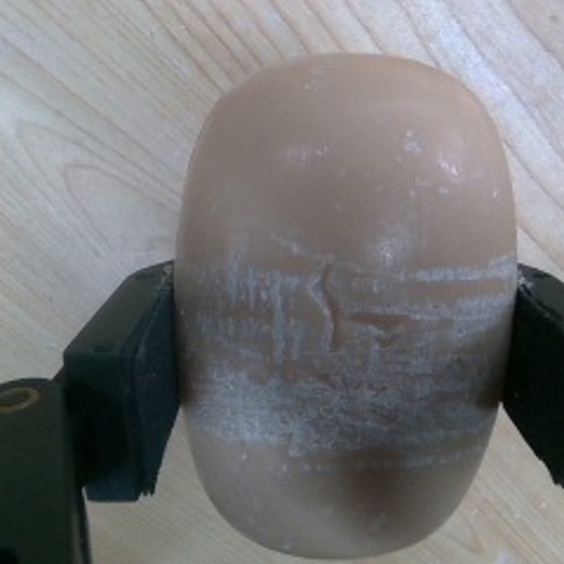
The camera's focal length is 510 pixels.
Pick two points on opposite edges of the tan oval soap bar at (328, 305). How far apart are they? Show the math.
True span ≈ 5.4 cm
Edge pixels: (177, 305), (511, 305)
Span in pixels = 511 - 177 = 334 px
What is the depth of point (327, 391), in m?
0.077
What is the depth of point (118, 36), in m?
0.127
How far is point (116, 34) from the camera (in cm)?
12.7
